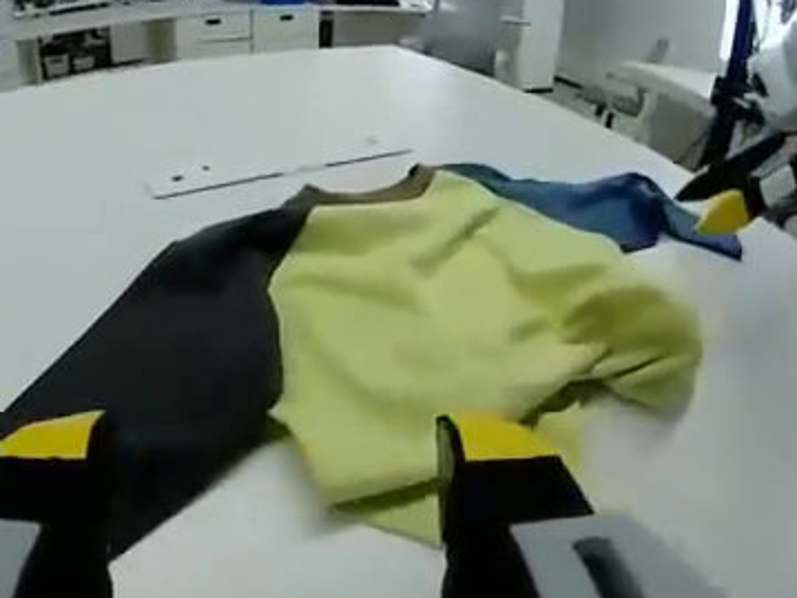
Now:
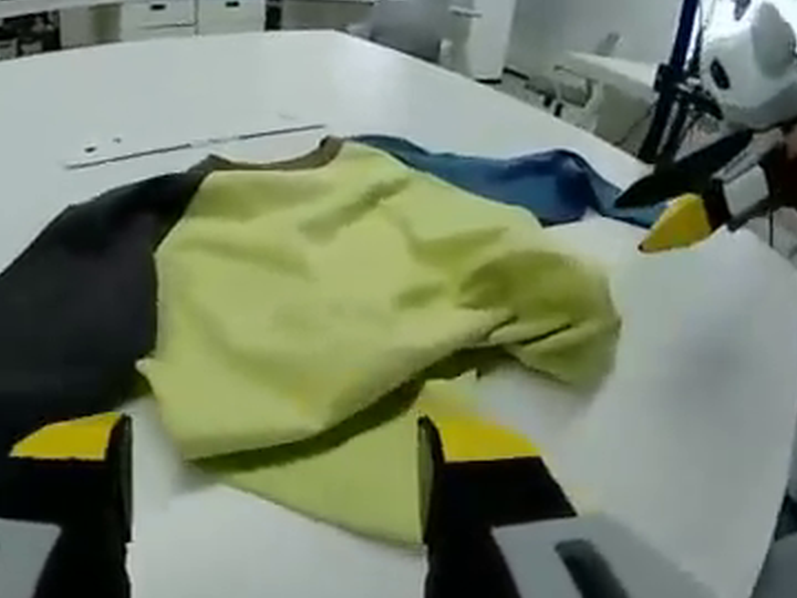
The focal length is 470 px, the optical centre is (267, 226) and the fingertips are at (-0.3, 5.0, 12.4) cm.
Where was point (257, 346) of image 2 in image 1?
[387, 386]
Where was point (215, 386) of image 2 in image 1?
[351, 429]
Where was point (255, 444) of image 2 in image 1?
[395, 484]
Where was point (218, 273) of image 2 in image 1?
[331, 310]
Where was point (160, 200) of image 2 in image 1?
[266, 236]
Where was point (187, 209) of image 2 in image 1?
[292, 244]
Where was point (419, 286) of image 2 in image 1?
[525, 321]
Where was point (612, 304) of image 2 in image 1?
[698, 335]
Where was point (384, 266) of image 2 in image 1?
[490, 301]
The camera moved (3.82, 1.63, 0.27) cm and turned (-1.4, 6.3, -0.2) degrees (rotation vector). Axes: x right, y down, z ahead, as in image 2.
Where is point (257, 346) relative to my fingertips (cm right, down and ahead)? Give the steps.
In image 1: (387, 386)
Lens distortion: too large to triangulate
Estimated depth ≈ 22.8 cm
Right of the camera ≈ -0.5 cm
Down from the camera ≈ 6.0 cm
Offset = (right, down, depth) - fingertips = (-0.5, 6.0, 22.8) - (-0.3, 5.0, 12.4) = (-0.2, 1.0, 10.4) cm
If I closed now, would that point be between the fingertips? no
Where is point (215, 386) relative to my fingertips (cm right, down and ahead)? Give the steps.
In image 1: (351, 429)
Lens distortion: too large to triangulate
Estimated depth ≈ 20.6 cm
Right of the camera ≈ -2.4 cm
Down from the camera ≈ 7.4 cm
Offset = (right, down, depth) - fingertips = (-2.4, 7.4, 20.6) - (-0.3, 5.0, 12.4) = (-2.1, 2.4, 8.2) cm
If I closed now, would that point be between the fingertips? no
